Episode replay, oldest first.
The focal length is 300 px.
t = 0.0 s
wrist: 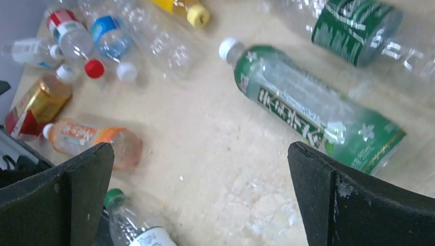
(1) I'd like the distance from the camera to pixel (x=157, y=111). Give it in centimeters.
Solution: Roughly 46.6cm.
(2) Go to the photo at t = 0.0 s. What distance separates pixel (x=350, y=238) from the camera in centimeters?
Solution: Pixel (x=350, y=238) sits about 9.2cm away.
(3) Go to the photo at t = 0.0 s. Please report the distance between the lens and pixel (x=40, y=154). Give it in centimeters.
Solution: 61.7cm or so.
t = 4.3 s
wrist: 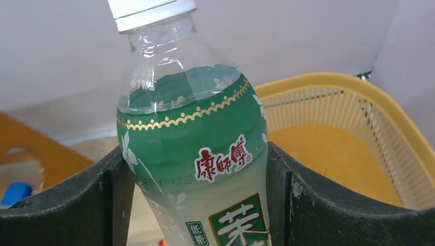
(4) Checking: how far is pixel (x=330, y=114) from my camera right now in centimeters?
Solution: Close to 37.0cm.
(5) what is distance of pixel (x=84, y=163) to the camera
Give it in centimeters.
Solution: Maybe 59.5cm.
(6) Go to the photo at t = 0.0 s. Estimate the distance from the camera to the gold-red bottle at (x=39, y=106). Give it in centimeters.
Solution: It's 55.4cm away.
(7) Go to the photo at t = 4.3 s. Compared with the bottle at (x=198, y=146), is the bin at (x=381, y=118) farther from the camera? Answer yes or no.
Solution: yes
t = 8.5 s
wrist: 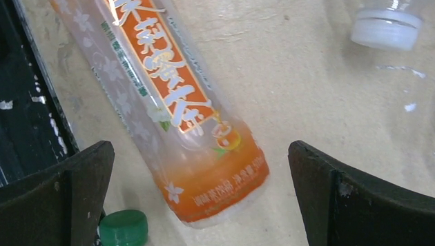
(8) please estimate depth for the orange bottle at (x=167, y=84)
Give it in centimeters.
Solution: I'd say 15.0cm.
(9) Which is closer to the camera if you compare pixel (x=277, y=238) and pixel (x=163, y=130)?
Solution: That's pixel (x=163, y=130).
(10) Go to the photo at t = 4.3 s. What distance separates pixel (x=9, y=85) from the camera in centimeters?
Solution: Close to 52.3cm.
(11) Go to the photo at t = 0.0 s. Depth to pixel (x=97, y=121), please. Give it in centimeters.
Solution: The depth is 53.9cm.
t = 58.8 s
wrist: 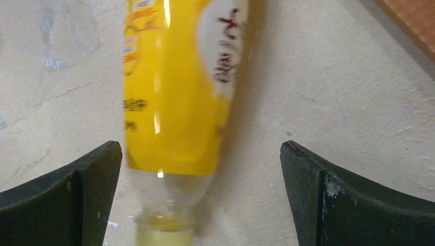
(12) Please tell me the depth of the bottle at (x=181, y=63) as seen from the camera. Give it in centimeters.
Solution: 13.4cm or so.
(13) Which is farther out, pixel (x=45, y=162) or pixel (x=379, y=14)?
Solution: Pixel (x=45, y=162) is the farther one.
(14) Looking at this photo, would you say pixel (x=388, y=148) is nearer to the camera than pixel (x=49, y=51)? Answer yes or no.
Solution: yes
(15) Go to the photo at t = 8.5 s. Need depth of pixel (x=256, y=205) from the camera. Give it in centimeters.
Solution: 21.8cm.
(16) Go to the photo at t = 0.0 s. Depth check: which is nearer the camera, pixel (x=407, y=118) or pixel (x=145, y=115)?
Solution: Pixel (x=407, y=118) is closest.
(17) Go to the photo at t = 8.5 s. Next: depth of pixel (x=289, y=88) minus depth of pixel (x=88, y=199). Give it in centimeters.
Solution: Close to 8.7cm.
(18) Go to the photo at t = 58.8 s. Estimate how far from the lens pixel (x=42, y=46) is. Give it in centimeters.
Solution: The camera is 23.7cm from pixel (x=42, y=46).
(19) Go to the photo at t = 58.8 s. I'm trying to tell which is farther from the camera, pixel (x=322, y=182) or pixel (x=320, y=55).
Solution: Pixel (x=320, y=55) lies farther out.
